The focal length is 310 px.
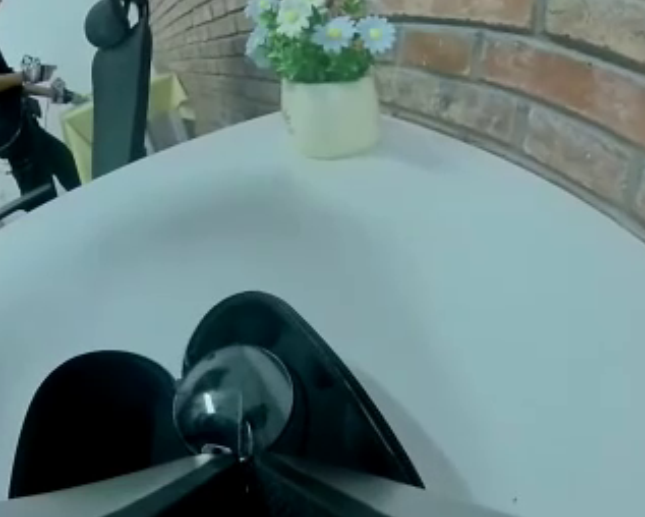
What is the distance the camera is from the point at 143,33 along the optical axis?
0.485 m

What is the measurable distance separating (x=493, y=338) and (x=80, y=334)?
0.858 feet

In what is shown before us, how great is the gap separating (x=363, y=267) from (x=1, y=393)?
26.9 cm

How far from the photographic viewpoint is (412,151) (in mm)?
348

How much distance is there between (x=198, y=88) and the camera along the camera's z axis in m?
1.220

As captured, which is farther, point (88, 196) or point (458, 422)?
point (88, 196)

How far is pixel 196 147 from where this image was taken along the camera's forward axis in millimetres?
418

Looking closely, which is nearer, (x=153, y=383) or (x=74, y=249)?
(x=153, y=383)

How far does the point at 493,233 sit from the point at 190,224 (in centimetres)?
25.0

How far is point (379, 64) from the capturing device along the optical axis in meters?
0.425

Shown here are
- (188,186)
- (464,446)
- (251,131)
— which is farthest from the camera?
(251,131)

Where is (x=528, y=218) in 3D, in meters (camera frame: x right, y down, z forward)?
(0.173, -0.036, 0.248)

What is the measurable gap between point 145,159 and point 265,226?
0.303m

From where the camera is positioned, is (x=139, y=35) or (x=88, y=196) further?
(x=139, y=35)

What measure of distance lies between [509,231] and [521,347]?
0.109 meters

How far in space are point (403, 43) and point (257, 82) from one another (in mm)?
516

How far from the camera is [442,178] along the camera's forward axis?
0.297 meters

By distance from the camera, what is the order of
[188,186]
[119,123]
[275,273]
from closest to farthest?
[275,273], [188,186], [119,123]

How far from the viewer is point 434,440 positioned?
122 millimetres

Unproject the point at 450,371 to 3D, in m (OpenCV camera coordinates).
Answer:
(0.066, 0.054, 0.148)

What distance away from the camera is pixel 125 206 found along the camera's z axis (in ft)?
0.987

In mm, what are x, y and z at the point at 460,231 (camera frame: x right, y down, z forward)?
(105, -22, 235)

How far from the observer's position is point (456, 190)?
281 millimetres
